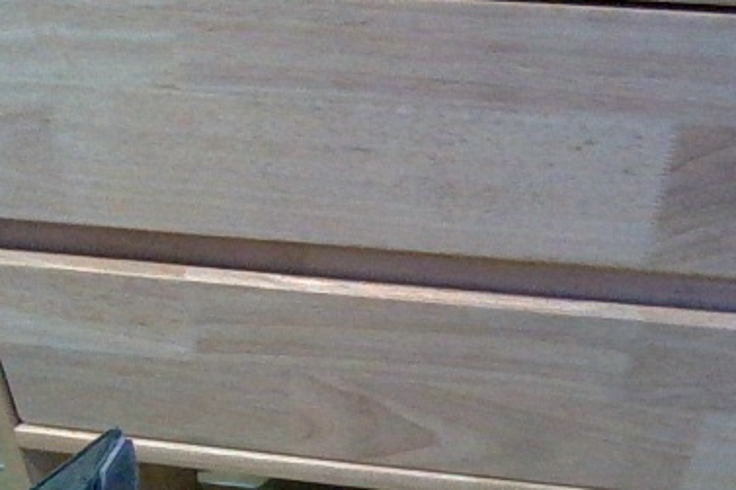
Question: The drawer fronts: how far in front of the fingers, along the direction the hand points? (Unit: cm) Tell me briefly.
Answer: 28.4 centimeters forward.

